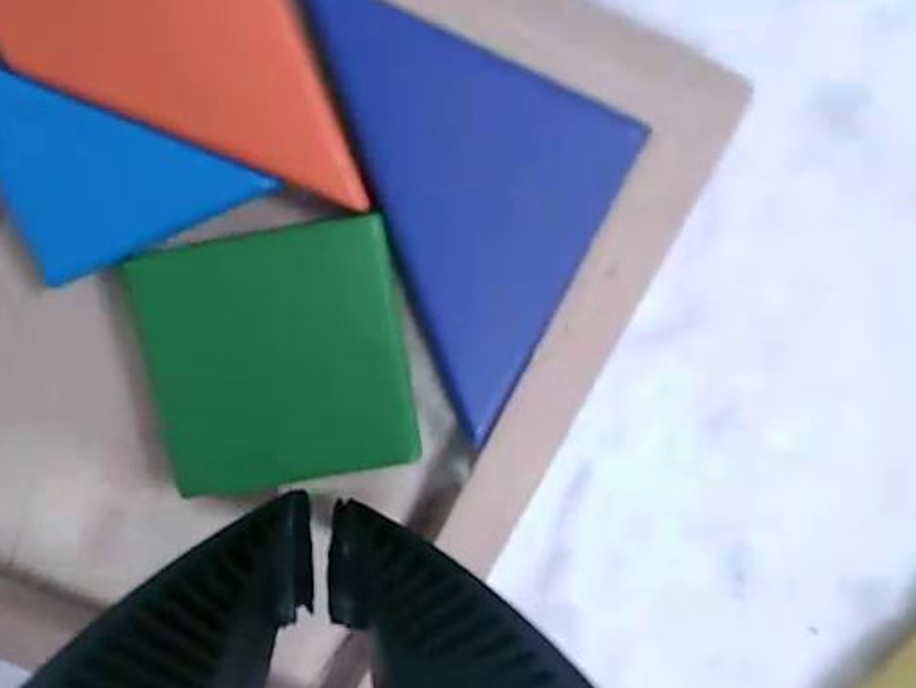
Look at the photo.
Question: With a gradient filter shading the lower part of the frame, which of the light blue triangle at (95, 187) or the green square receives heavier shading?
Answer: the green square

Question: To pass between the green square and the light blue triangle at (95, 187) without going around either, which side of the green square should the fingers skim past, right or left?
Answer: left

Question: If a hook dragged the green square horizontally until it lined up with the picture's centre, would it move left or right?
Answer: right

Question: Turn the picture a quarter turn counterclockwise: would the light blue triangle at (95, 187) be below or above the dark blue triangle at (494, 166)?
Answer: below

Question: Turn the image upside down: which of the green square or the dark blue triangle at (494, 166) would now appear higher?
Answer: the green square

